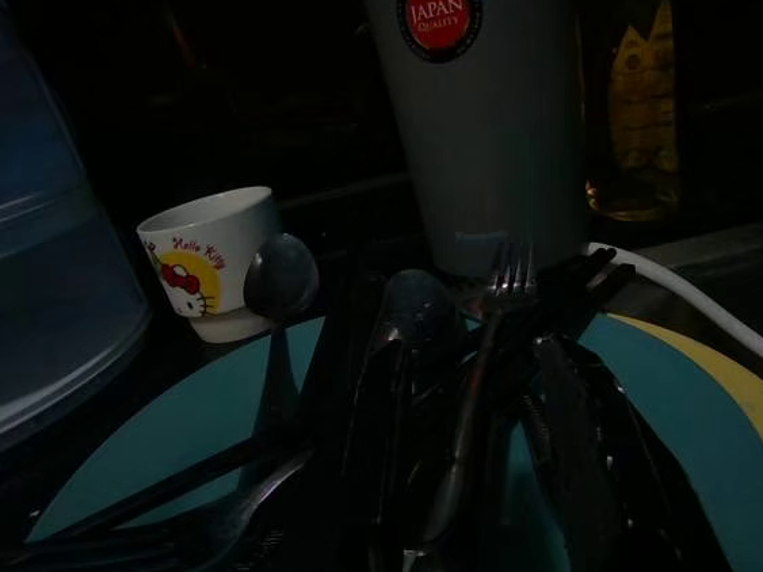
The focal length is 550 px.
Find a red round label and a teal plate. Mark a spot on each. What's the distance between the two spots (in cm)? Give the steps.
Red round label: pixel (438, 2), depth ≈ 27.3 cm
Teal plate: pixel (206, 414), depth ≈ 21.9 cm
Gap in the image plane ≈ 21.4 cm
Depth gap = 27.3 - 21.9 = 5.4 cm
Total distance = sqrt(gap in the image plane^2 + depth gap^2) = sqrt(21.4^2 + 5.4^2) = 22.1 cm
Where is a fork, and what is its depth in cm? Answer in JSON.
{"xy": [125, 560], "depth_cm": 15.2}
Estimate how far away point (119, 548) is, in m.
0.15
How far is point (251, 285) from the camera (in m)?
0.29
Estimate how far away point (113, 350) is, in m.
0.33
